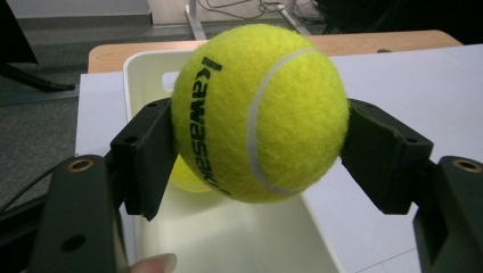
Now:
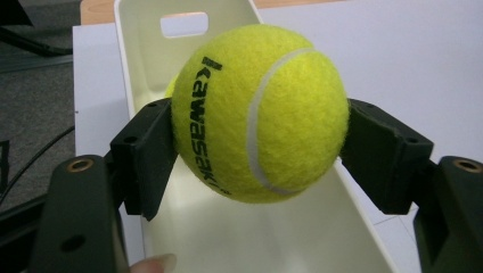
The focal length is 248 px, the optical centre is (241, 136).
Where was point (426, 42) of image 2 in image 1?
[399, 95]
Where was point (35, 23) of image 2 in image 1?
[41, 61]
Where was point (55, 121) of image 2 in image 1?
[47, 154]
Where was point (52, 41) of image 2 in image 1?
[55, 77]
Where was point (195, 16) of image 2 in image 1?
hidden
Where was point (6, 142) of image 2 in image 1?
out of view
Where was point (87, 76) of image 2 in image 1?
[90, 120]
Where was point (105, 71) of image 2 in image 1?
[107, 115]
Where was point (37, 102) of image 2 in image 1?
[31, 136]
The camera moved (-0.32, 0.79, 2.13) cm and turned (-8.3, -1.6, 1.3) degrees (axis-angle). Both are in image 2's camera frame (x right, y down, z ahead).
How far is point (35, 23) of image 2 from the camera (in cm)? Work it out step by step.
In image 1: (41, 61)
Lens distortion: small
With the camera's turn undone = (41, 61) rotated by (8.3, 1.6, -1.3) degrees = (40, 27)
Parallax in x = 40 - 35 = 5 px, too small to triangulate
Depth by eye ~ 125.7 cm
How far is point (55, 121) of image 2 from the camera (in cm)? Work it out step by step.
In image 1: (47, 154)
Lens distortion: small
With the camera's turn undone = (47, 154) rotated by (8.3, 1.6, -1.3) degrees = (58, 122)
Parallax in x = 58 - 55 = 3 px, too small to triangulate
Depth by eye ~ 97.6 cm
